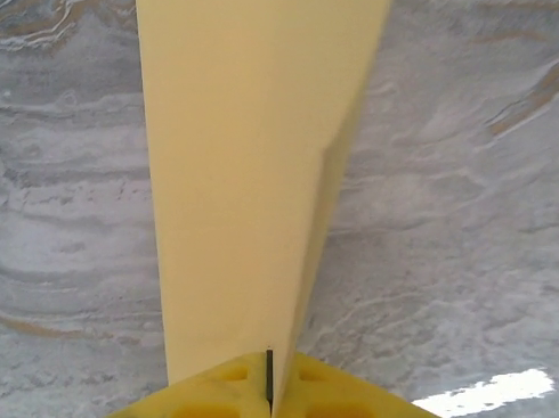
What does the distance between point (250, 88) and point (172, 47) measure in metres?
0.022

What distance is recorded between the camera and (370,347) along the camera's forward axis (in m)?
0.110

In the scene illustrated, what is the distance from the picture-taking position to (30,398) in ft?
0.370

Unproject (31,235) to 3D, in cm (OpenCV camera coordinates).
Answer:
(-6.4, 0.7, 11.3)

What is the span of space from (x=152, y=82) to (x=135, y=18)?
0.058 ft

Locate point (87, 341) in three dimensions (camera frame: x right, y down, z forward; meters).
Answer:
(-0.049, 0.034, 0.112)

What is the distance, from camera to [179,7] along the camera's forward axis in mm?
111

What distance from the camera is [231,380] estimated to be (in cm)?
7.6

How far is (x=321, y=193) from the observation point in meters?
0.110

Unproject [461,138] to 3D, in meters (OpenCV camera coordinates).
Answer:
(0.044, -0.017, 0.109)

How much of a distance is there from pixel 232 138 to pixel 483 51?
0.065 meters

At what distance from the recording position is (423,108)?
0.110 meters

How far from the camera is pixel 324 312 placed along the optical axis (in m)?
0.110

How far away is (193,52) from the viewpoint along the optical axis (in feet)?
0.362

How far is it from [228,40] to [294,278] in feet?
0.200

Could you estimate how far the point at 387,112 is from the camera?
0.362 feet

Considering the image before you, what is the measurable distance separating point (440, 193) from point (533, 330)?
4.0 cm
